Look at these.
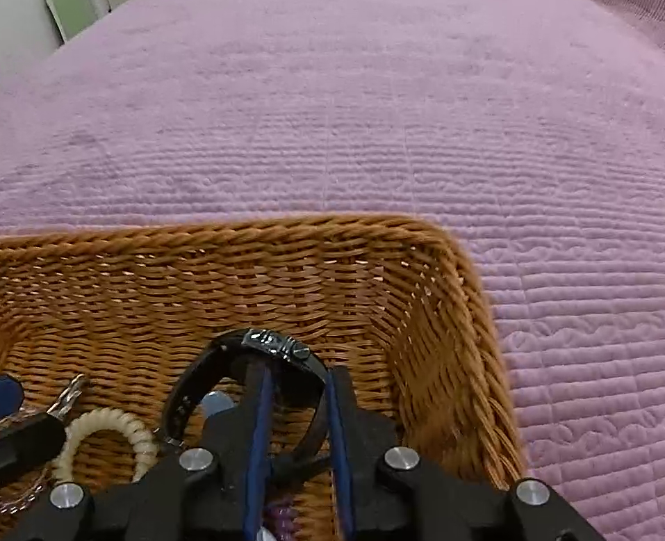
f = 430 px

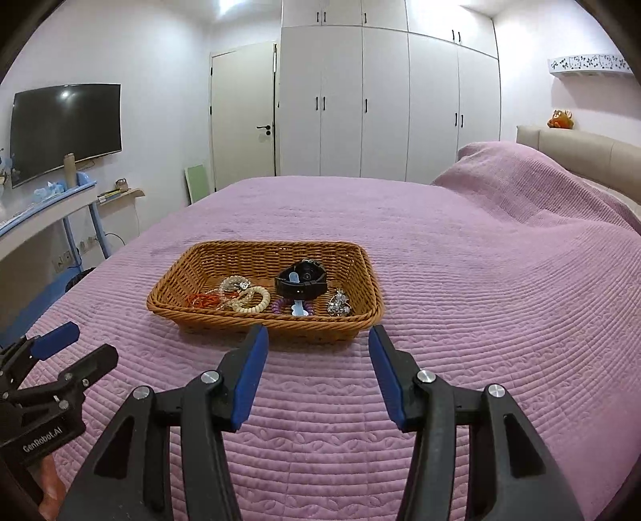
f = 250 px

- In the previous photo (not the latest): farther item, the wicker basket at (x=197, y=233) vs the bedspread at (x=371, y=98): bedspread
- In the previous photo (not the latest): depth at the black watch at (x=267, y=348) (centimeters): 15.6
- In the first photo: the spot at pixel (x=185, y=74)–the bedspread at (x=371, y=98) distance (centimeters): 23.6
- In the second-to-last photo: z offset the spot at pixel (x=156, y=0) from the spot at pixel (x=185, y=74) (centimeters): 36.2
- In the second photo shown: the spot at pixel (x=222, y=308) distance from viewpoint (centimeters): 30.7
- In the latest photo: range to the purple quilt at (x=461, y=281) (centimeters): 42.0
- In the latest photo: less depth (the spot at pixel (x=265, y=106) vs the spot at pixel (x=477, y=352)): spot at pixel (x=477, y=352)
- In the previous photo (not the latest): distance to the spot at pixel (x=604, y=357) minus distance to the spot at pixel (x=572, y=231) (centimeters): -6.5
